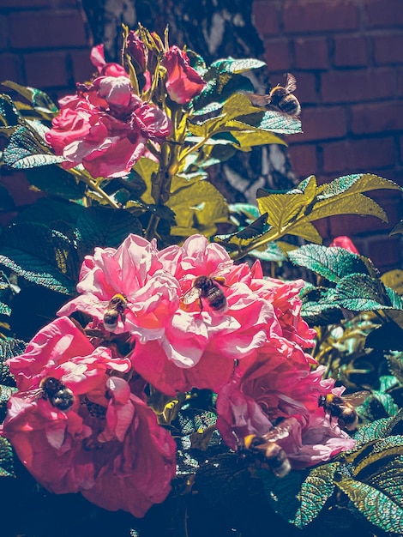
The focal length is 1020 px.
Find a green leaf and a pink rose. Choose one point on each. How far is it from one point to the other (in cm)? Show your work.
Green leaf: pixel (351, 196), depth ≈ 51.2 cm
Pink rose: pixel (279, 402), depth ≈ 43.1 cm
Gap in the image plane ≈ 10.2 cm
Depth gap = 51.2 − 43.1 = 8.1 cm
Distance = √(gap in the image plane² + depth gap²) = √(10.2² + 8.1²) = 13.0 cm
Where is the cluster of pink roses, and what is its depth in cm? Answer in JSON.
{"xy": [119, 111], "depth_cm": 49.0}
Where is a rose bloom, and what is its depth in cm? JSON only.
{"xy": [170, 312], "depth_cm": 41.2}
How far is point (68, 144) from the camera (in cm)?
50.0
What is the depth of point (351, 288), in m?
0.489
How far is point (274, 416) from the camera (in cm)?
43.1
